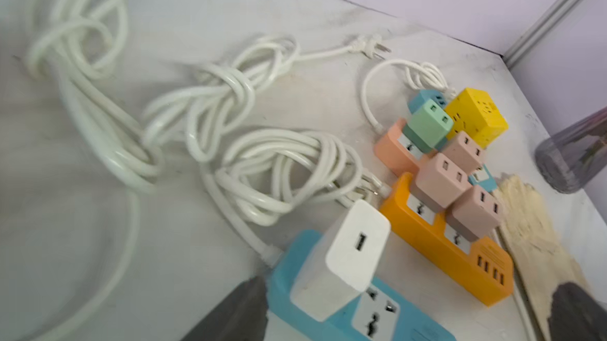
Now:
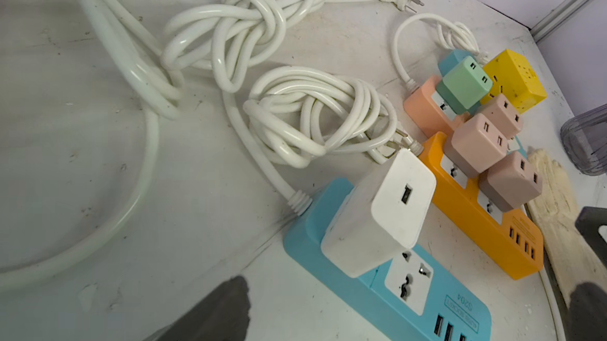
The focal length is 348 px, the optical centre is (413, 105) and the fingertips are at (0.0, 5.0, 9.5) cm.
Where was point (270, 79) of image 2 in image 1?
[241, 144]
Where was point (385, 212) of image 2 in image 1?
[339, 261]
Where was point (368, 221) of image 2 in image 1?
[325, 271]
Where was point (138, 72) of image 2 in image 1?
[117, 159]
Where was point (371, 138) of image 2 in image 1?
[340, 186]
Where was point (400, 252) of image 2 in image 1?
[361, 293]
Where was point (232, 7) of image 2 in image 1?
[201, 87]
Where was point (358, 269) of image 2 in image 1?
[323, 313]
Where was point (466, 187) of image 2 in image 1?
[433, 222]
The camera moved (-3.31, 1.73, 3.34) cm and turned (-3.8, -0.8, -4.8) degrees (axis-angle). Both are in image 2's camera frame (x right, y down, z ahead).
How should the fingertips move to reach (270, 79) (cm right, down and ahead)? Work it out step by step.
Match in image 1: (241, 144)
Lens distortion: small, but non-square pixels can throw off triangulation
Estimated depth ~ 25.1 cm
Right of the camera = (x - centre x) * depth / focal length = (270 - 413) * 25.1 / 348 = -10.3 cm
Down from the camera = (y - centre y) * depth / focal length = (79 - 105) * 25.1 / 348 = -1.9 cm
Offset = (right, down, depth) - fingertips = (-10.3, -1.9, 25.1) - (0.0, 5.0, 9.5) = (-10.3, -6.9, 15.6) cm
Would the fingertips close on that exact spot? no
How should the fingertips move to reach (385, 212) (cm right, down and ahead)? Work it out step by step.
Match in image 1: (339, 261)
Lens distortion: small
With the camera's turn undone = (339, 261) rotated by (3.8, 0.8, 4.8) degrees = (334, 227)
Shift in x = 334 - 385 = -51 px
Pixels from centre = 334 - 413 = -79 px
Depth = (focal length * move right - pixels from centre * move ahead) / shift = (348 * (-3.31) - (-79) * 3.34) / (-51) = (-1151.88 - (-263.86)) / (-51) = -888.02 / (-51) = 17.4 cm
Right of the camera ~ -1.4 cm
Down from the camera ~ 5.0 cm
Offset = (right, down, depth) - fingertips = (-1.4, 5.0, 17.4) - (0.0, 5.0, 9.5) = (-1.4, 0.0, 7.9) cm
Would the fingertips close on that exact spot? no
